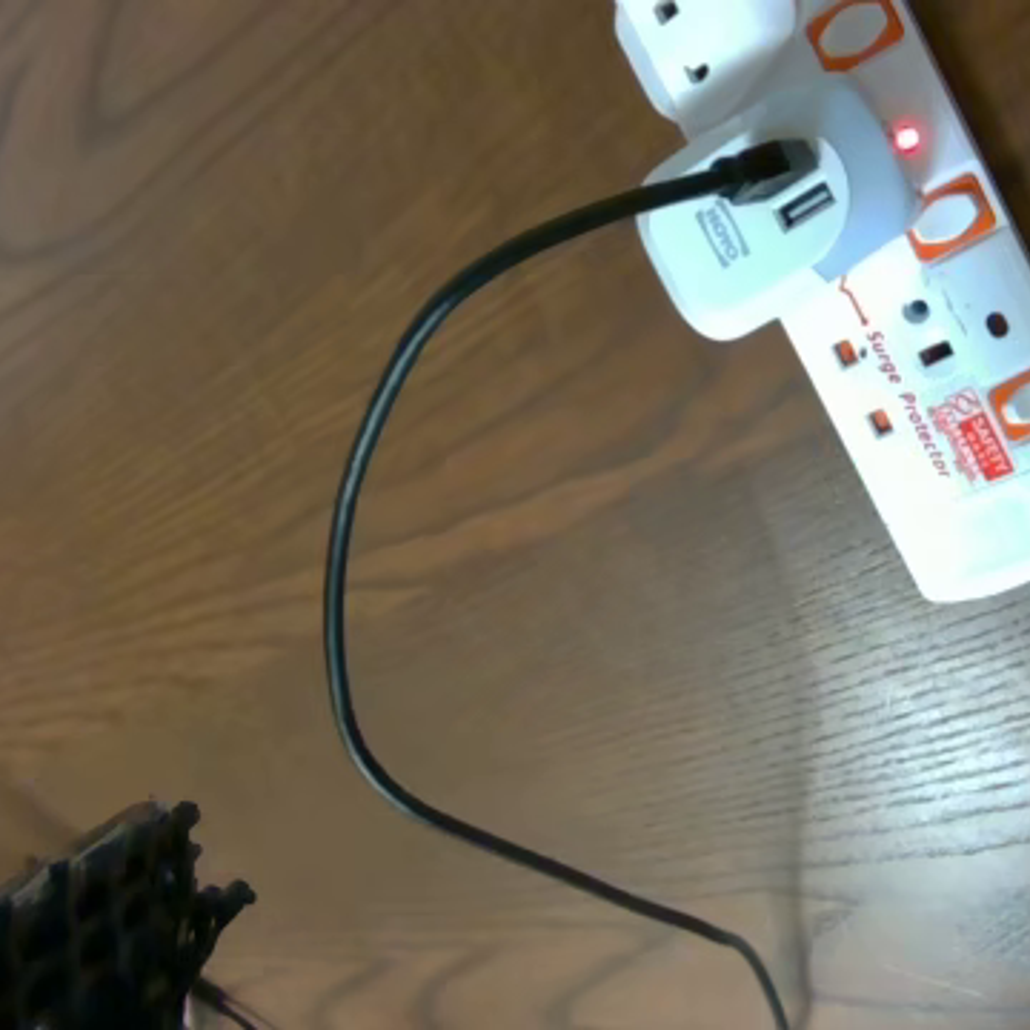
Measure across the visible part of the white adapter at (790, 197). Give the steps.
True size ≈ 6.4 cm
Opposite edges: (660, 271), (889, 142)
Size in pixels = √((889 - 660)² + (271 - 142)²) = 263 px
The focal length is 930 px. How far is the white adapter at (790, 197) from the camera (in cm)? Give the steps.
Depth = focal length · true size / size in pixels = 930 · 6.4 / 263 = 22.6 cm
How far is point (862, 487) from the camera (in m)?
0.303
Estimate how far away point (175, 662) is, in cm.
50.1
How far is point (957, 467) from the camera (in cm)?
26.3
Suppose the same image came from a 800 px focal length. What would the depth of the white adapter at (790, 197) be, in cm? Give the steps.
Depth = focal length · true size / size in pixels = 800 · 6.4 / 263 = 19.5 cm
